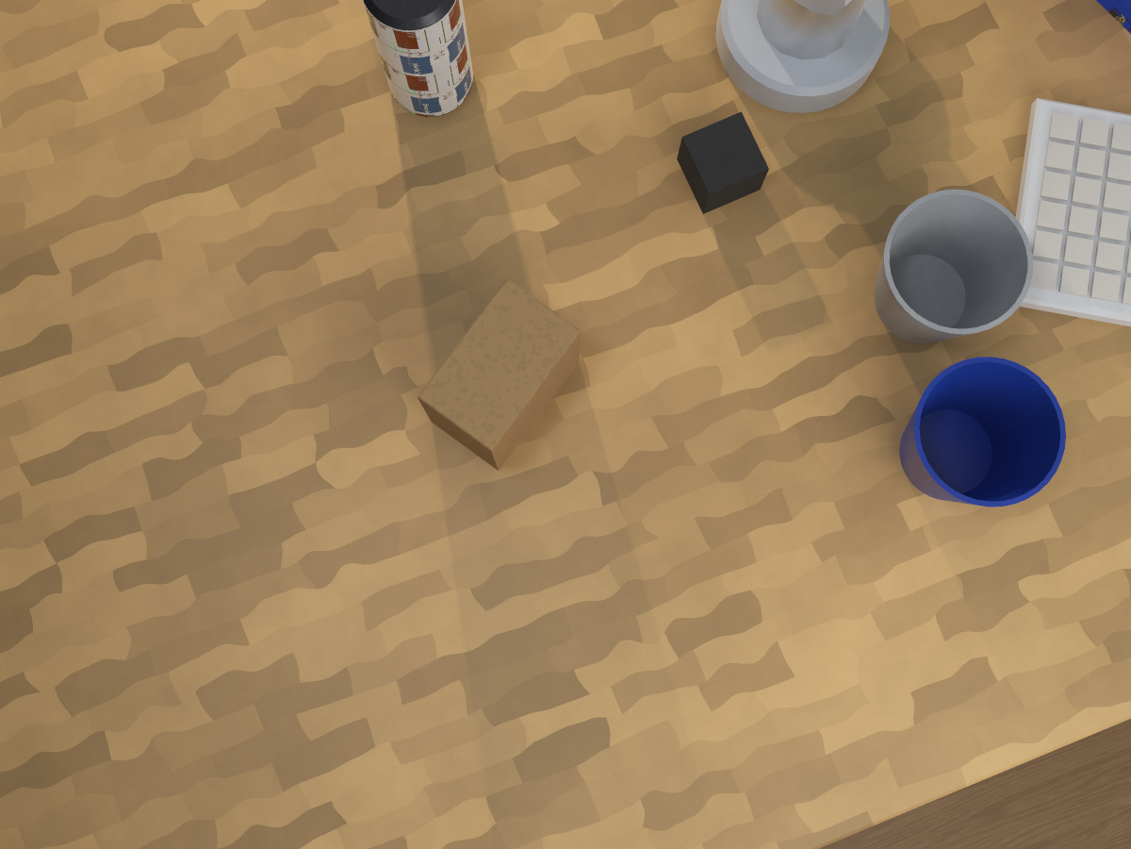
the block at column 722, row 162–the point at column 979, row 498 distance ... 24.5 cm
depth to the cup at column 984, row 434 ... 85.3 cm
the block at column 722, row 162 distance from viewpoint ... 84.2 cm
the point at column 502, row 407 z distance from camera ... 77.0 cm
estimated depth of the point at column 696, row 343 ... 86.5 cm
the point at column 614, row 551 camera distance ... 84.5 cm
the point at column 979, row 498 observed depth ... 79.6 cm
